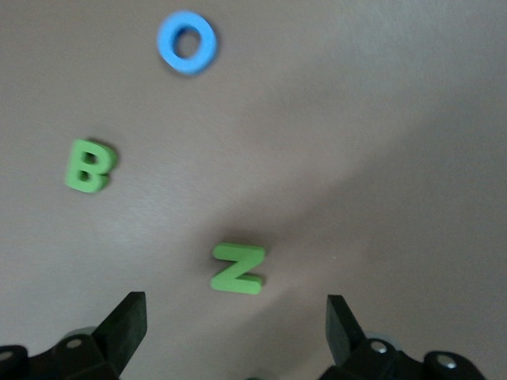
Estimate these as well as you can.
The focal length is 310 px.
The small green letter at <92, 160>: how far in front of the fingers, along the direction the hand points? A rough figure will do.
4 centimeters.
The small green letter at <92, 160> relative to the end effector axis, up/down, as seen from the wrist camera? A rough figure will do.
8 centimeters up.
need to line the fingers up with the small green letter at <92, 160>, which way, left or right?
Left.
